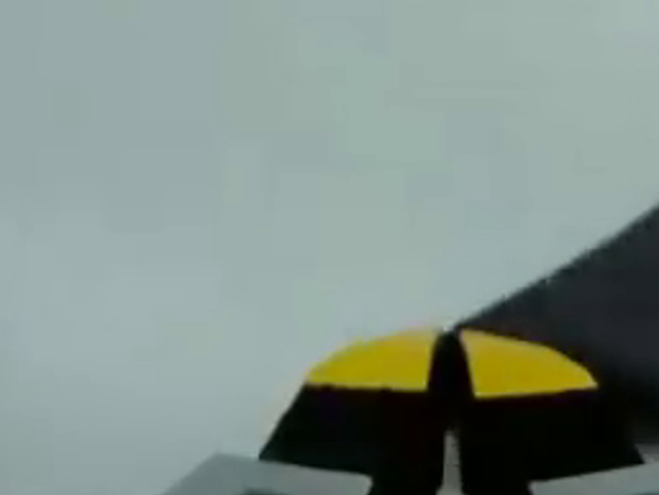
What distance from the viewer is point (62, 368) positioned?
6.63 inches

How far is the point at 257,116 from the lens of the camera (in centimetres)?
23.1

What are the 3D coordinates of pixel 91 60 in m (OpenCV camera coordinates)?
(-0.121, -0.082, 0.239)

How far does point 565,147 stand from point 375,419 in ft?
0.65

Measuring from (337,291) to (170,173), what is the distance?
8.1cm

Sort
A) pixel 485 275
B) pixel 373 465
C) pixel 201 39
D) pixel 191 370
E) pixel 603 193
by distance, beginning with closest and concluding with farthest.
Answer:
1. pixel 373 465
2. pixel 191 370
3. pixel 485 275
4. pixel 603 193
5. pixel 201 39

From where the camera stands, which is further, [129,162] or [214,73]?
[214,73]

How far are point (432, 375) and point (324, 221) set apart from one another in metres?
0.11

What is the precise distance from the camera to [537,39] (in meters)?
0.28

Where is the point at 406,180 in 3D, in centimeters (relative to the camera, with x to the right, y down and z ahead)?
(3.2, -2.7, 22.2)

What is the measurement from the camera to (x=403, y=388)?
0.10 m

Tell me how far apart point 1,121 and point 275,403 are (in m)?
0.17

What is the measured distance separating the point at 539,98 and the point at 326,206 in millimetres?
129

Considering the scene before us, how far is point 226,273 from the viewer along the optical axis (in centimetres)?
19.4

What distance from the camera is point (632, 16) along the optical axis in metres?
0.31

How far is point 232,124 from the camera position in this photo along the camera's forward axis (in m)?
0.23

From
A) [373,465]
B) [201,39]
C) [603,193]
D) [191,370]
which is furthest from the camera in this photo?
[201,39]

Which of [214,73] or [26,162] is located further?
[214,73]

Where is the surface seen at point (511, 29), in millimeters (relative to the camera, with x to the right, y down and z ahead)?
(105, -125, 284)

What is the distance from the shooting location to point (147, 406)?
0.547 feet

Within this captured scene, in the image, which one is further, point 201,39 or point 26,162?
point 201,39

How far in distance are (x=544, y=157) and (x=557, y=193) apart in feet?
0.07

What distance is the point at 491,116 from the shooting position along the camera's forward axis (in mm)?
245
